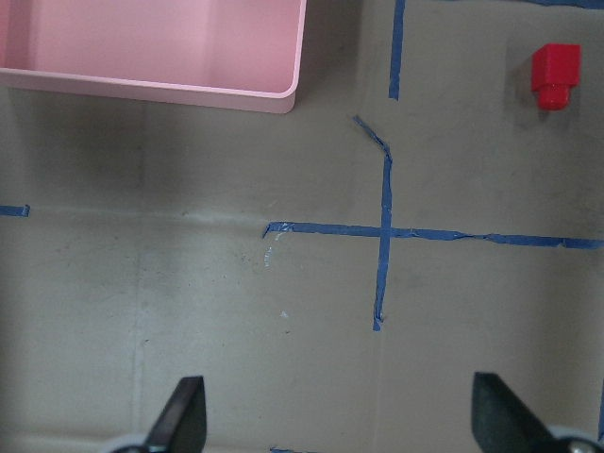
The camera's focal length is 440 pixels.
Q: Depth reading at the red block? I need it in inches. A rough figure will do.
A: 16
